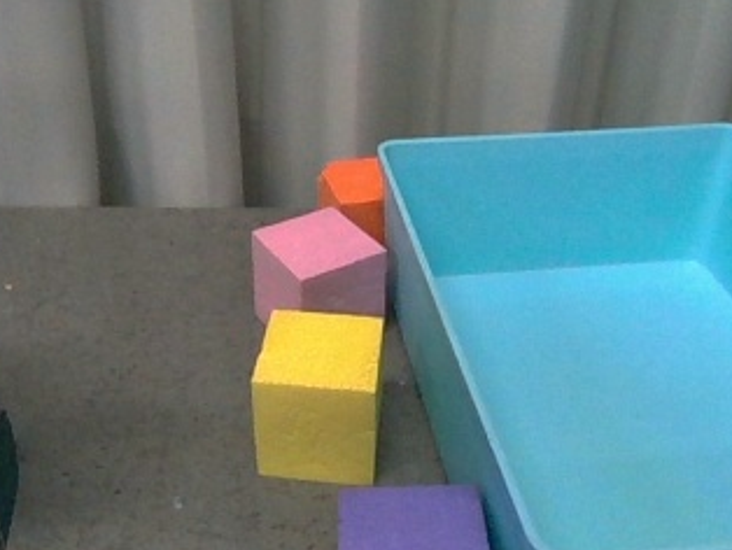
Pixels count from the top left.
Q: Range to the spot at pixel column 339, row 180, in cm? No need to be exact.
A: Roughly 62 centimeters.
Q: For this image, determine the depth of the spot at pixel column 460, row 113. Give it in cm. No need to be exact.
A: Roughly 73 centimeters.
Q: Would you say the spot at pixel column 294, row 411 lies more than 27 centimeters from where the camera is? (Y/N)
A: Y.
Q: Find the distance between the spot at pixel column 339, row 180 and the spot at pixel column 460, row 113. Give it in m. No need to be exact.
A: Roughly 0.16 meters.
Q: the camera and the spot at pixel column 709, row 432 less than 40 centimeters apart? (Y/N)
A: N.
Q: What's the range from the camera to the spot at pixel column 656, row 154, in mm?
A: Roughly 608 millimeters.
